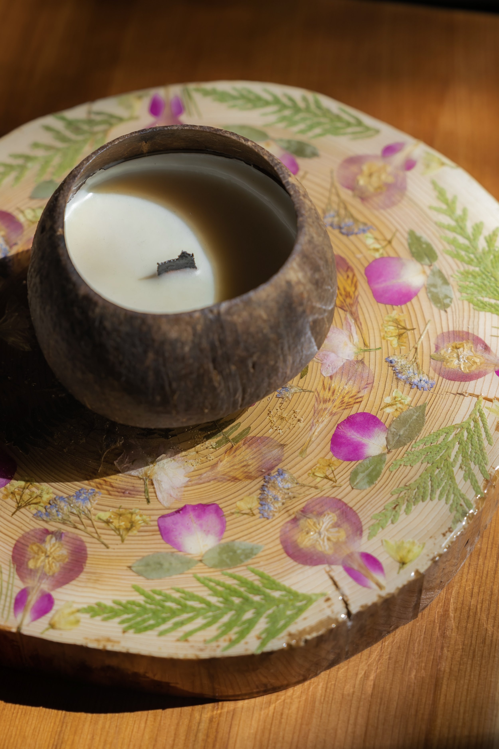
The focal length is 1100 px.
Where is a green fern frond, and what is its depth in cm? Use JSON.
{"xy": [208, 612], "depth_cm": 40.9}
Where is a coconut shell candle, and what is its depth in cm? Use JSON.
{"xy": [180, 334], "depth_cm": 38.9}
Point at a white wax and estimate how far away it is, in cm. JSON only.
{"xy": [152, 236], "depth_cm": 45.2}
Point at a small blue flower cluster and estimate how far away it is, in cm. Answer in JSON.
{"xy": [68, 506], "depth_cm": 43.4}
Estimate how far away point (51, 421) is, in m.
0.456
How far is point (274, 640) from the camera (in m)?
0.403
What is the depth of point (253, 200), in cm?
45.9
